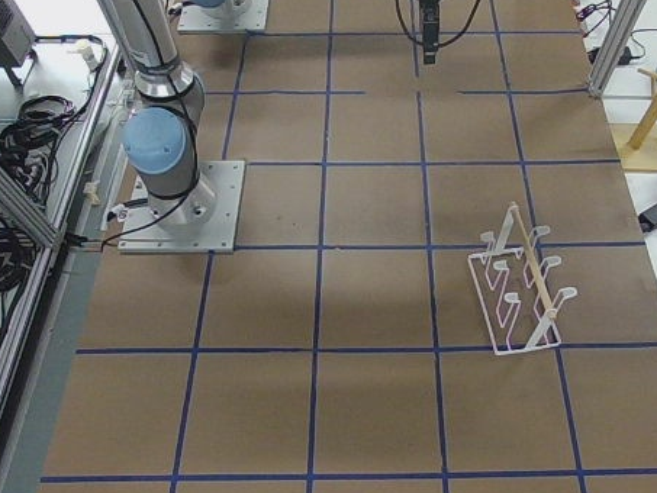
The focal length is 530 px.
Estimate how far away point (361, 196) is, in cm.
125.2
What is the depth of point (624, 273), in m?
1.143
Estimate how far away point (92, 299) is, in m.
1.125
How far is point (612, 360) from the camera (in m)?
1.045
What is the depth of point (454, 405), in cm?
100.6
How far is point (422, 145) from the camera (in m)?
1.319
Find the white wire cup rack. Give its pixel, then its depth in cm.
(511, 271), 114.5 cm
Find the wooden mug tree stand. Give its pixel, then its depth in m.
(643, 144), 1.391 m
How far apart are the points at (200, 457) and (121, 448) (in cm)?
14.9
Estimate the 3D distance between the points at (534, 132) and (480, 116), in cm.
14.1
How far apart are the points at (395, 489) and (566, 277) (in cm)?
56.6
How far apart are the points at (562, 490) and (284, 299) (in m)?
0.638
